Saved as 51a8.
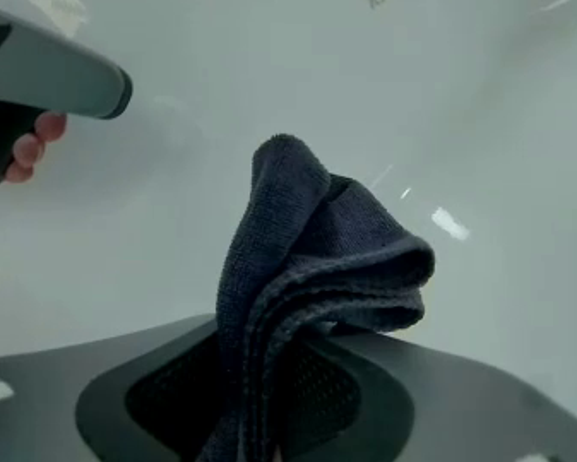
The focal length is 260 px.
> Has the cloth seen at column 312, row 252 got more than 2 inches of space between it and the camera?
Yes.
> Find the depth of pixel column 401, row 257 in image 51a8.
Around 3.6 inches.
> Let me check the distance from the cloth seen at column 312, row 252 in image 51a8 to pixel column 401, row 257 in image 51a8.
Just about 1.3 inches.
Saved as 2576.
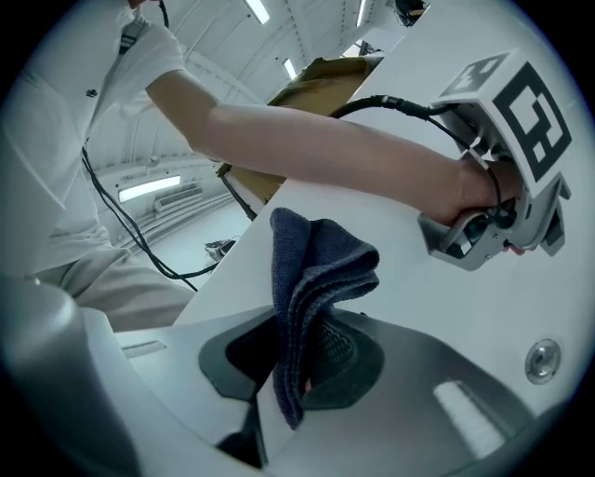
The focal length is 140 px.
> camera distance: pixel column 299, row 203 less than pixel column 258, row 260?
No.
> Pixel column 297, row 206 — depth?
It's 6.1 inches away.
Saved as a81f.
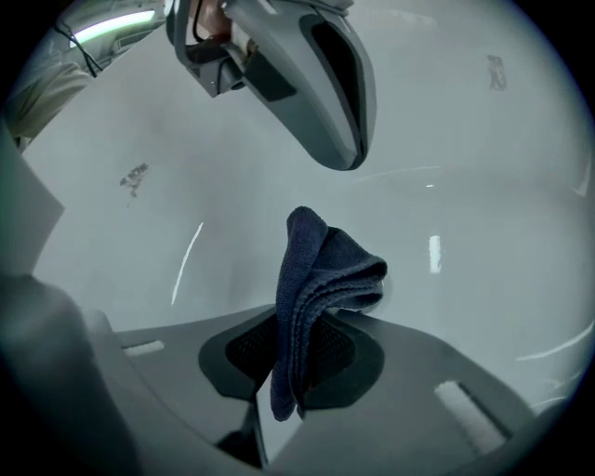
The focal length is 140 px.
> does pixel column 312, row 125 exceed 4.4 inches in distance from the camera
No.
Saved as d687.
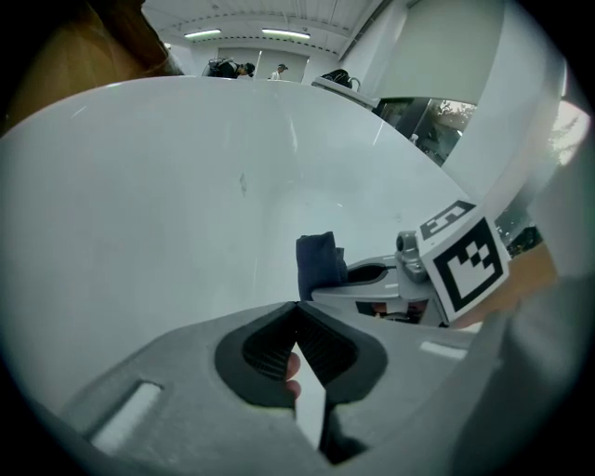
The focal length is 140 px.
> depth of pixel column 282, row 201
Roughly 27.3 inches.
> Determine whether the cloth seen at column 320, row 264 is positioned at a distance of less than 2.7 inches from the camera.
No.
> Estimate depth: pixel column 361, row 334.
That's 2.2 inches.
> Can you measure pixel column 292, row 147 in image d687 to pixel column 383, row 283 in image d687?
That's roughly 30.1 inches.
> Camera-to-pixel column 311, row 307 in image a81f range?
Its depth is about 3.4 inches.
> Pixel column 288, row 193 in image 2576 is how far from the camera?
Roughly 6.3 inches.
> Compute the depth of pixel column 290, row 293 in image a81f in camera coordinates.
3.5 inches or so.
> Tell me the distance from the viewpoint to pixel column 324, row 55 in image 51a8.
It's roughly 9.1 inches from the lens.
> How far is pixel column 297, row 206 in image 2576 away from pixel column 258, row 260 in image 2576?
Estimated: 2.8 inches.
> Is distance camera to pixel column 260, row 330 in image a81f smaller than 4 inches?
Yes.
